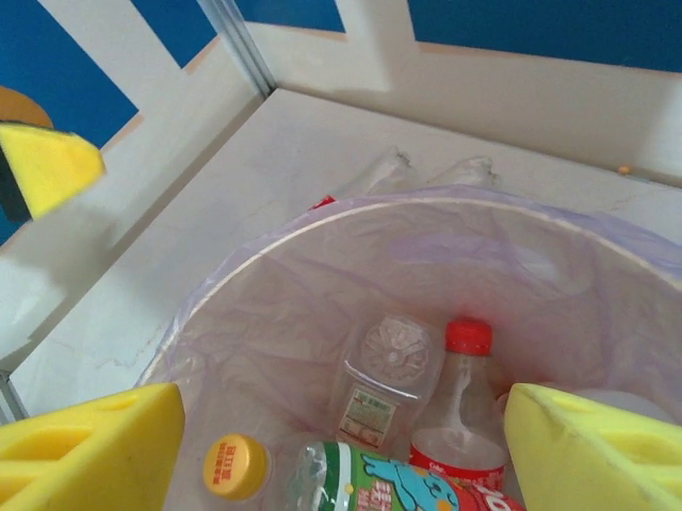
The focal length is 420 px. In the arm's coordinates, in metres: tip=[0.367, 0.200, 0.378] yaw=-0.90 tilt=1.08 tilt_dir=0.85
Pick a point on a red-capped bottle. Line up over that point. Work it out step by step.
Red-capped bottle: pixel (458, 437)
Spot straight below the gripper: (435, 473)
Offset right in the picture ~ 0.011 m
Offset up in the picture ~ 0.026 m
Picture right, in the arm's axes = (cos(yaw), sin(yaw)) = (cos(-0.90), sin(-0.90)) = (0.622, -0.783)
Picture up, in the arm's axes = (-sin(yaw), cos(yaw)) = (0.783, 0.622)
Move = offset right * picture right + offset up * picture up = 0.011 * (0.622, -0.783) + 0.026 * (0.783, 0.622) = (0.027, 0.008) m
New position = tip + move = (0.367, 0.200) + (0.027, 0.008) = (0.394, 0.208) m
Length of the move = sqrt(0.027**2 + 0.008**2) = 0.028 m
Lined up already (within 0.02 m)? 0.028 >= 0.02, so no
